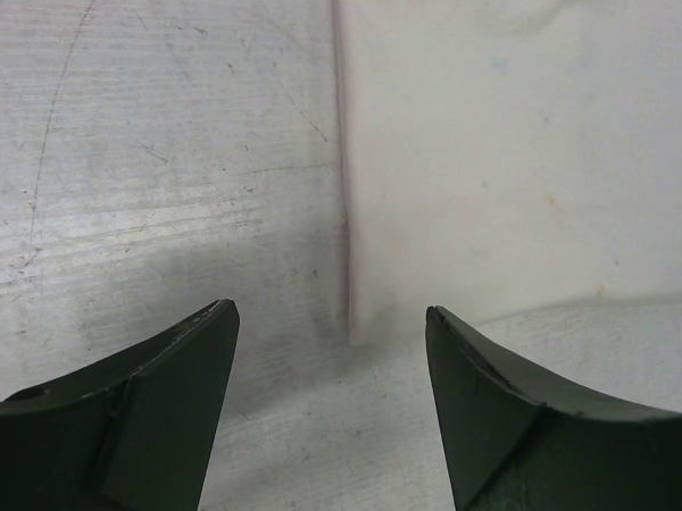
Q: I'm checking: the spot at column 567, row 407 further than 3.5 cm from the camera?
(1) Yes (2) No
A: (1)
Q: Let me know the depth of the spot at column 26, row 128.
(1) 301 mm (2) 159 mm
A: (2)
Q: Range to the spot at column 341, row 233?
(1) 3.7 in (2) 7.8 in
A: (2)
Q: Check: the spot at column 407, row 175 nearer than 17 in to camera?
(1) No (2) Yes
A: (2)
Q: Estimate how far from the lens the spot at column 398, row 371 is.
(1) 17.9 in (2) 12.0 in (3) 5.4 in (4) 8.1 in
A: (4)
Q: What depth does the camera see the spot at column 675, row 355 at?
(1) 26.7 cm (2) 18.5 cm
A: (1)
